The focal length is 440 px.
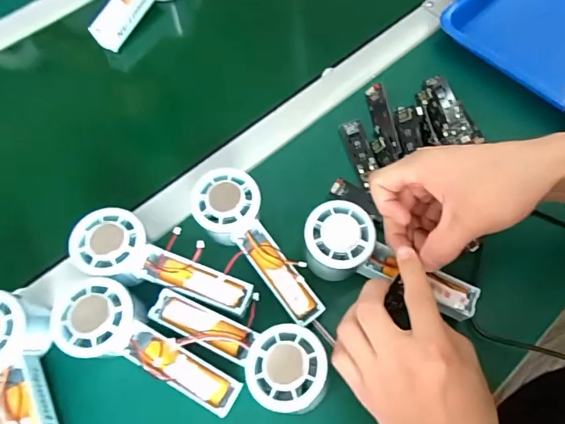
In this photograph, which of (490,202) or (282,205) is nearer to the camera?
(490,202)

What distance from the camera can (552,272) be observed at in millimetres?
389

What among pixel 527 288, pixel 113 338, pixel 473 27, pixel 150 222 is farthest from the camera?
pixel 473 27

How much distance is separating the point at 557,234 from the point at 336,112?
0.818ft

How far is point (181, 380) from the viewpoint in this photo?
343 mm

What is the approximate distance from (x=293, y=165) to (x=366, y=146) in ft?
0.258

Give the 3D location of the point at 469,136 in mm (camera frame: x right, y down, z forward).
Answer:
(194, -78, 440)

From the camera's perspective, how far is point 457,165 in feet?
0.968

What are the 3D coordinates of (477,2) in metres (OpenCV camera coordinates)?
(0.240, -0.257, 0.513)

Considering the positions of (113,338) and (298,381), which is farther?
(113,338)

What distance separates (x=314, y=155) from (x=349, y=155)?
37 mm

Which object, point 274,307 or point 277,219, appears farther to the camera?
point 277,219

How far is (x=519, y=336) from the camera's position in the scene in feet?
1.159

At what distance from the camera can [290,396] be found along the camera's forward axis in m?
0.310

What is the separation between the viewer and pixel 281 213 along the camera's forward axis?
0.433 m

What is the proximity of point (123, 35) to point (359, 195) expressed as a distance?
1.138 ft

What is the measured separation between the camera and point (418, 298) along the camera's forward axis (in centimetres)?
30.8

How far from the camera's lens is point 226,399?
34.4 cm

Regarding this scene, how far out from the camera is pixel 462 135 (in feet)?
1.450

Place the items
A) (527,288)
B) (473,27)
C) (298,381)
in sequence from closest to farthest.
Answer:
(298,381), (527,288), (473,27)

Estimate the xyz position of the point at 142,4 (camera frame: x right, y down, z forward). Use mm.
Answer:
(-171, -254, 536)

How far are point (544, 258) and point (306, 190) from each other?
9.18 inches

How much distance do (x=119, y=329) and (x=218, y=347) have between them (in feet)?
0.249
